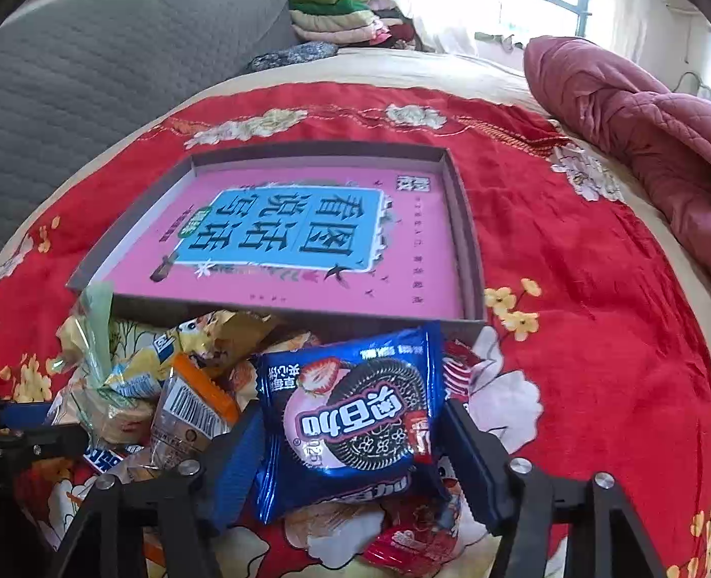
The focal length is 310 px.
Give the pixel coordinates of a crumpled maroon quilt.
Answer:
[661,137]

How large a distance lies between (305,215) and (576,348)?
0.743 ft

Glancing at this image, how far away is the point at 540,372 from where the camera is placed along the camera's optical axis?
14.7cm

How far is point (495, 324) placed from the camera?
17.5cm

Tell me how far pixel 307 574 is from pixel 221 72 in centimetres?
133.8

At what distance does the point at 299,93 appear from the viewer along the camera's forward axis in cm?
53.4

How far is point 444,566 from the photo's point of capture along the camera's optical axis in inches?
3.31

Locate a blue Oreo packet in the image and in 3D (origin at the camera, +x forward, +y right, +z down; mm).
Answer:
[354, 415], at (96, 0, 41)

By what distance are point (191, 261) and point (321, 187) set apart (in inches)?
5.43

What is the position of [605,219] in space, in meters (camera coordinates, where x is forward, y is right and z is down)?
(0.274, 0.296, -0.093)

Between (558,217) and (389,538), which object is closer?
(389,538)

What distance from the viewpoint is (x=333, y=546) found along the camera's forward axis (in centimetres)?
9.6

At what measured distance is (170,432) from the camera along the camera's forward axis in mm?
89

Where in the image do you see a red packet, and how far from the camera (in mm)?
[410,539], 85 mm

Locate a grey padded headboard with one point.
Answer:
(57,86)

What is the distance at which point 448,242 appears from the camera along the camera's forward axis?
222 mm

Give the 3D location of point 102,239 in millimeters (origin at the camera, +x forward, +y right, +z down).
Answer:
(211, -230, -54)

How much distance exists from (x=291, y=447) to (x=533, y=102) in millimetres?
979

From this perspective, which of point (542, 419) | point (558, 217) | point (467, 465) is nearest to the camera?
point (467, 465)

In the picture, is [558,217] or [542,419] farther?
[558,217]

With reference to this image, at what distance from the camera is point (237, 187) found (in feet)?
0.988
